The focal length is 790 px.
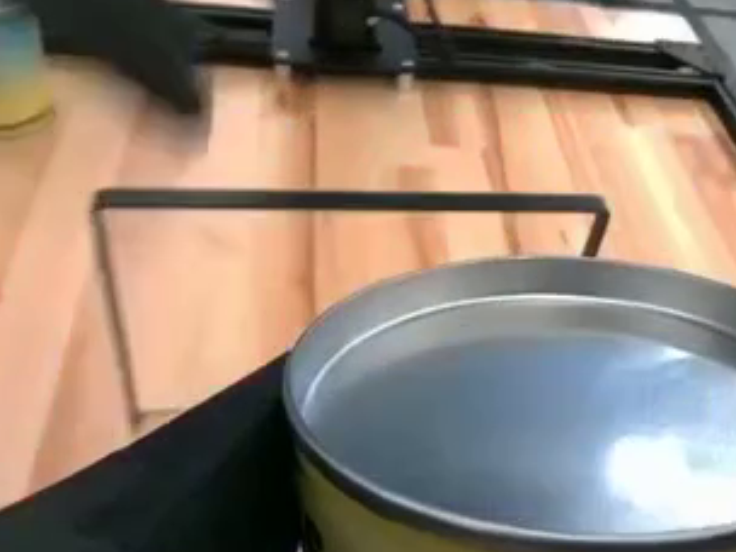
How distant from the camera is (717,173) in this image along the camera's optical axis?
25.79 inches

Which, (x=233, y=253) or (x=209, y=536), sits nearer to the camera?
(x=209, y=536)

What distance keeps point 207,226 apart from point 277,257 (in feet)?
0.18

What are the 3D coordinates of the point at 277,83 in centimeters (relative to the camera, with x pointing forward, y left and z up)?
(68.8, 7.5, 16.5)

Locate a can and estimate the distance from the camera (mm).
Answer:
[577, 420], 94 mm

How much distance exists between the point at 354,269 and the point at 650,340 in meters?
0.43

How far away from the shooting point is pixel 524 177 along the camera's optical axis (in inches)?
24.56

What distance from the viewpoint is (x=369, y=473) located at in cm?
8.7

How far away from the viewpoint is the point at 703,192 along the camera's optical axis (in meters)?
0.63

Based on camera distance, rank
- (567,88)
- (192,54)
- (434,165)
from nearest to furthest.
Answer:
(192,54)
(434,165)
(567,88)

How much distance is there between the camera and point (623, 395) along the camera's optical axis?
0.10m

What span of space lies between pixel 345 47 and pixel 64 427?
1.327 ft

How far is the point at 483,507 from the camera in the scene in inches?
3.21

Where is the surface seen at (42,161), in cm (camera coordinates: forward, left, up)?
(58.8, 22.4, 8.1)

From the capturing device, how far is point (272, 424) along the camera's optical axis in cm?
8.9

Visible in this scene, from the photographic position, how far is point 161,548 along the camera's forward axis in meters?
0.07

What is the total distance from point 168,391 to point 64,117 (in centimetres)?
27.4

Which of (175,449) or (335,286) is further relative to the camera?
(335,286)
